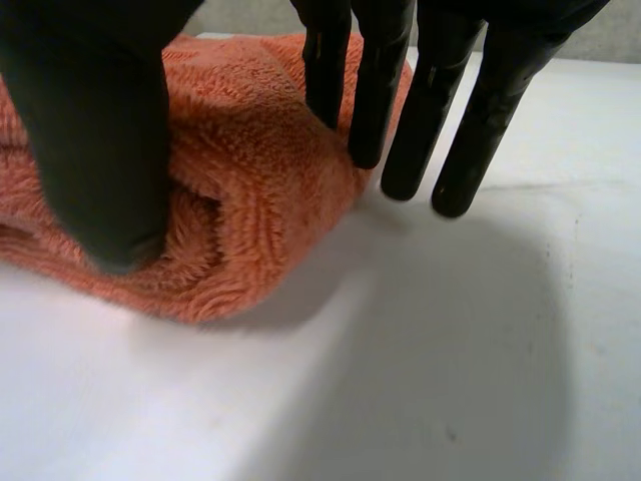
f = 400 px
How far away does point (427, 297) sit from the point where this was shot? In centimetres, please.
Point (427, 297) sits about 13.1 cm away.
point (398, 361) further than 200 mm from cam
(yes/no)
No.
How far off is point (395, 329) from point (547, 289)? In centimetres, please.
approx 5.5 cm
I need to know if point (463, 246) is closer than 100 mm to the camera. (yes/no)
No.
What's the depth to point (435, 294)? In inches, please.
Looks like 5.2 in.
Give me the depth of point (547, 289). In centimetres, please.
Roughly 13.1 cm.
